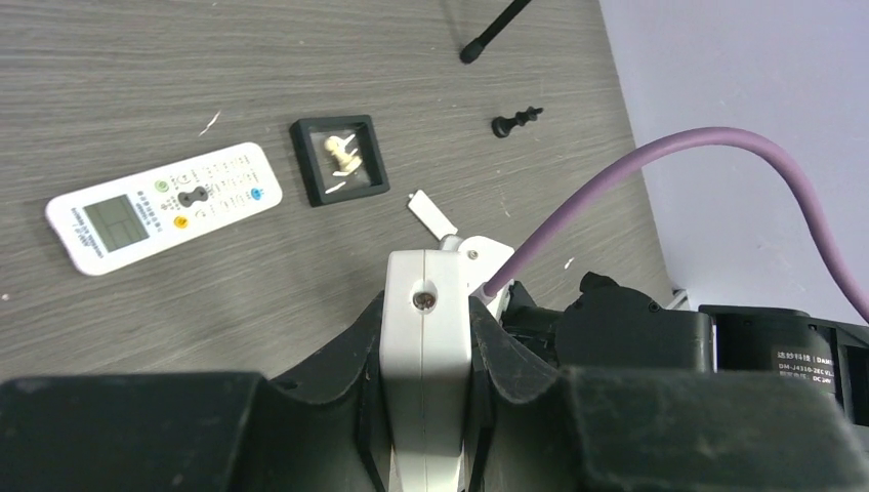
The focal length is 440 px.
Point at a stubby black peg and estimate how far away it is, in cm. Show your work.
Location: (515, 122)
Edges: (492, 130), (539, 114)
Size in pixels = √((539 − 492)² + (130 − 114)²) = 50 px
Actual size ≈ 5.8 cm
Depth = focal length × actual size ÷ size in pixels = 440 × 5.8 ÷ 50 = 51.0 cm
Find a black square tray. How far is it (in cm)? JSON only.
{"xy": [339, 160], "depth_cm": 37.3}
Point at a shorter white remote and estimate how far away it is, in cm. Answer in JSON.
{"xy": [165, 205], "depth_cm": 27.6}
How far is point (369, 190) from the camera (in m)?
0.38
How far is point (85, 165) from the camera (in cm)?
27.1
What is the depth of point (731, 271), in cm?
73.2
